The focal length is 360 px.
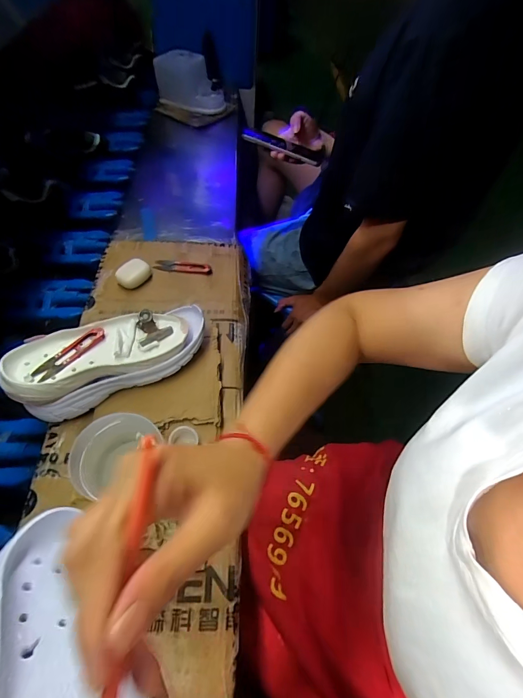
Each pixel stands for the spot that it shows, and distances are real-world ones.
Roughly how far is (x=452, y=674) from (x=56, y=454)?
44.7 centimetres

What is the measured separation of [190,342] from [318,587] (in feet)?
1.12

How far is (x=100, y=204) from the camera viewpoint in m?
0.84

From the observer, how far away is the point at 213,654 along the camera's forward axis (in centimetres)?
35.3

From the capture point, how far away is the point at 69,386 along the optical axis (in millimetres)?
435

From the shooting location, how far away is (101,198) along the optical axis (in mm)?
851

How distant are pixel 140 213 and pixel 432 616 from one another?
0.78m

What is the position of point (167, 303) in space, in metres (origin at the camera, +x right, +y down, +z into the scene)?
(-0.161, -0.078, 0.613)

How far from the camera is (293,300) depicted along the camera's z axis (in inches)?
35.29

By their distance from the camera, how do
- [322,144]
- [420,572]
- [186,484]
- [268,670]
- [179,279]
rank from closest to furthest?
[186,484], [420,572], [268,670], [179,279], [322,144]

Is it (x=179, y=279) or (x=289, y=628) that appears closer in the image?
(x=289, y=628)

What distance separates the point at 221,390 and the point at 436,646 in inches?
13.99

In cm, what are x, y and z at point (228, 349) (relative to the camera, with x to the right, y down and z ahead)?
(-5.1, 0.1, 55.1)

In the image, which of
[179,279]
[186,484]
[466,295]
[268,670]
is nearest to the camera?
[186,484]

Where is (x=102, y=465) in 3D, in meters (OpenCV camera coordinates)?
(-0.176, 0.129, 0.395)

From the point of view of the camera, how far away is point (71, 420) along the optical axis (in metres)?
0.47

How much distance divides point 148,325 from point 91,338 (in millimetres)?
75

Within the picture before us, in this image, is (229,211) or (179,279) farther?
(229,211)

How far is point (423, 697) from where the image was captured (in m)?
0.20

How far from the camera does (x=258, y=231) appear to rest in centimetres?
90.4

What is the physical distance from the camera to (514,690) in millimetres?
176

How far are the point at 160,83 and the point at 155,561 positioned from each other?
4.137 feet

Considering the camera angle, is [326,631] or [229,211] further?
[229,211]
